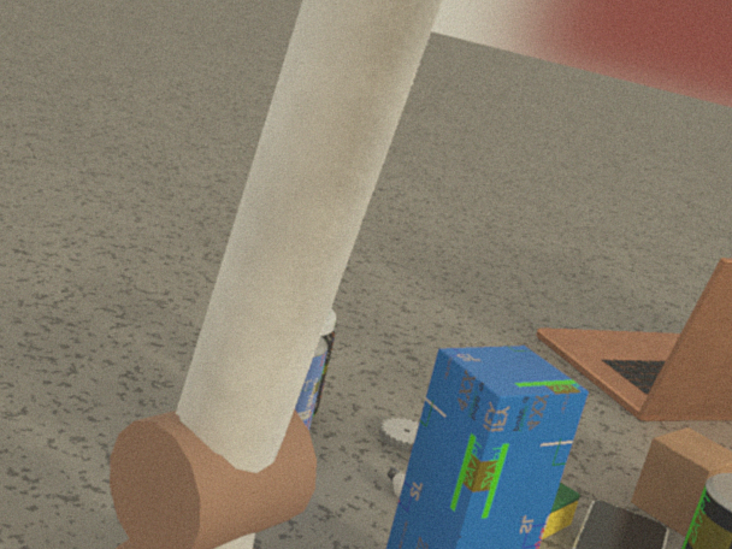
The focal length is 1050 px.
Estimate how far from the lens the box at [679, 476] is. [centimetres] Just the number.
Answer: 96.7
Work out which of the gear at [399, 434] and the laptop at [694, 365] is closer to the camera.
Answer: gear
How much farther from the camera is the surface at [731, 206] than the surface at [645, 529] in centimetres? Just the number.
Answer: 162.7
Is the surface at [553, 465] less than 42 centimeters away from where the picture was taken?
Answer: No.
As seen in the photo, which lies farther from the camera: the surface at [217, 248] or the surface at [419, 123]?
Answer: surface at [419, 123]
